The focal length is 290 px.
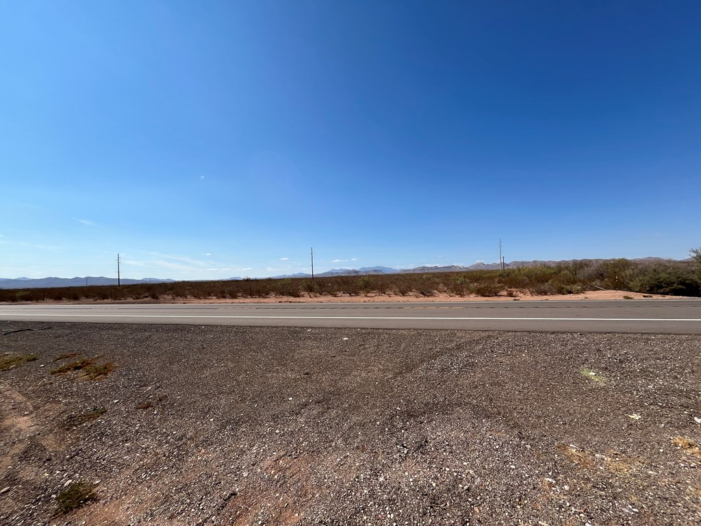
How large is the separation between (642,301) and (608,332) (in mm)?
8173

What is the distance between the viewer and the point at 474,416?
3.49 meters

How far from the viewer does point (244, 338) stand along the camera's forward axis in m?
7.89

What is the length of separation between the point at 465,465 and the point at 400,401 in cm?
134

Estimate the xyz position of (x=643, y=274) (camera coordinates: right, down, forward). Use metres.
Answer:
(17.82, 0.69, 17.64)

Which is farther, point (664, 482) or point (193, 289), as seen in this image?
point (193, 289)

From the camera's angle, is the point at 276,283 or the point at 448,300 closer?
the point at 448,300

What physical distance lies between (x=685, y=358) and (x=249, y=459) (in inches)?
276

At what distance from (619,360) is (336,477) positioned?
529 centimetres

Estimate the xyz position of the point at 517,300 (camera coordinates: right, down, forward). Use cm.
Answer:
(835, 187, 1451)

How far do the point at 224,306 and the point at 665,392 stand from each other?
17359 mm

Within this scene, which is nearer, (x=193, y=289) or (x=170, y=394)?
(x=170, y=394)

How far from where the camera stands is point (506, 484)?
237cm

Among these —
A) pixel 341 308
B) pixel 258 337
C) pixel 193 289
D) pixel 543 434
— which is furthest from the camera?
pixel 193 289

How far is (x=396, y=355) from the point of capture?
5871 mm

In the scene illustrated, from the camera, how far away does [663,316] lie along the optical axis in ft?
28.2

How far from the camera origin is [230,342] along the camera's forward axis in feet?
24.7

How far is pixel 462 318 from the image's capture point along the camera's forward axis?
30.7 feet

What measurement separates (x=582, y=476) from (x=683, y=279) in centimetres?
2058

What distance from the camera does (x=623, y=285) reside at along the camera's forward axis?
59.8ft

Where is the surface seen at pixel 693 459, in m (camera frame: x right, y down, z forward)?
(3.06, 1.76, 2.59)

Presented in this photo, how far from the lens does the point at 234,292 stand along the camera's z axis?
25.0 m

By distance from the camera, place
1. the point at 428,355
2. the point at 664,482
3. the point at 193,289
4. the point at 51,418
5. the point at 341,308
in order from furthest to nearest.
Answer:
1. the point at 193,289
2. the point at 341,308
3. the point at 428,355
4. the point at 51,418
5. the point at 664,482
